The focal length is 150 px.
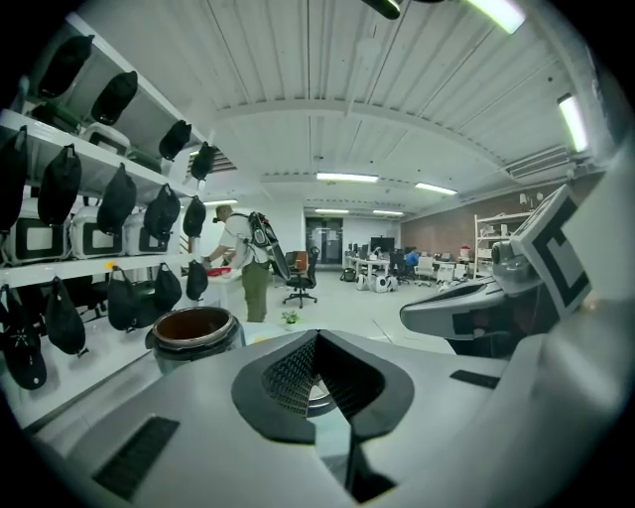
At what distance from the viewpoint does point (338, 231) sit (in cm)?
497.1

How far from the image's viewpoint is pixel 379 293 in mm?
3444

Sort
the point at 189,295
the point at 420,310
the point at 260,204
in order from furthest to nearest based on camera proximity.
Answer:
the point at 260,204 > the point at 189,295 > the point at 420,310

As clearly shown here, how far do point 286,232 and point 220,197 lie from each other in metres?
2.442

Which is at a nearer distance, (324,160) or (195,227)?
(195,227)

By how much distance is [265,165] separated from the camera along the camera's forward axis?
116.01 inches

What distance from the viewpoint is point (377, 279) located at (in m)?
3.584

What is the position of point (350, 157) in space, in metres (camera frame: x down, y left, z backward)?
(-1.976, -0.706, -2.653)

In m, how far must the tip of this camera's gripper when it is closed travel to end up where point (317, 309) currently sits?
2.657

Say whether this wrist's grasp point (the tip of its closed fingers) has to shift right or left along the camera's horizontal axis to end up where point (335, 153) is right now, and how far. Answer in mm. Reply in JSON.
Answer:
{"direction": "right", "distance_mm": 384}

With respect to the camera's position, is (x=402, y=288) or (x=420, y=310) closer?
(x=420, y=310)

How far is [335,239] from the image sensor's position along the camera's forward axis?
497.2cm

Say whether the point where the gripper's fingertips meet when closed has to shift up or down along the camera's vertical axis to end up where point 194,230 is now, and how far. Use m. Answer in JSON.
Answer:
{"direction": "up", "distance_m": 0.216}

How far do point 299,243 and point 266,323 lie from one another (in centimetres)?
383.7

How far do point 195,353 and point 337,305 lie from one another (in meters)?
2.765

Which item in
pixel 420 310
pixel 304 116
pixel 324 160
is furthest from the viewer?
pixel 324 160

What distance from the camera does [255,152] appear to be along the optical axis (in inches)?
96.02

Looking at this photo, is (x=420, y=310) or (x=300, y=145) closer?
(x=420, y=310)

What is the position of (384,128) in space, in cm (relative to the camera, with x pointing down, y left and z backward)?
(-193.1, -104.4, -175.3)

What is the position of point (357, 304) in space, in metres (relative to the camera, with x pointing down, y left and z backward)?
(0.951, -0.829, -2.819)

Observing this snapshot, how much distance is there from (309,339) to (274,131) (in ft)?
9.155

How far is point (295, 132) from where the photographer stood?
197.6cm

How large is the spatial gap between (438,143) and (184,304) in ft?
12.762

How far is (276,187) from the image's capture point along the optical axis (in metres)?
3.923

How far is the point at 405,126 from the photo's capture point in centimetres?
153.8

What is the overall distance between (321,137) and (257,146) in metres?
1.161

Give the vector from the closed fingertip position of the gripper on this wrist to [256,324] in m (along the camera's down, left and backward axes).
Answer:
(0.321, 0.326, -0.632)
